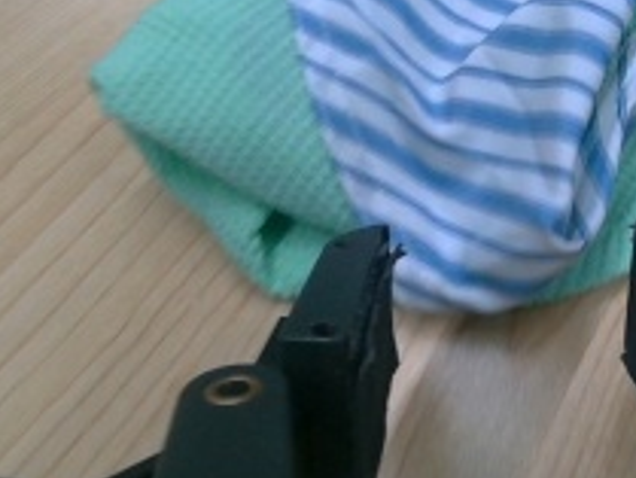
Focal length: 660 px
depth of the point at 473,95
1) 4.2 inches
2) 2.9 inches
3) 1.4 inches
4) 2.0 inches
1
Is the point at 278,382 more in the foreground than the striped cloth at 485,71?
1) Yes
2) No
1
Quick one: depth of the point at 339,211?
1) 8.1 inches
2) 5.1 inches
3) 3.3 inches
2
How far off is the point at 281,114 from whoever took this picture?
1) 5.5 inches
2) 2.8 inches
3) 11.0 inches
4) 21.9 inches
1
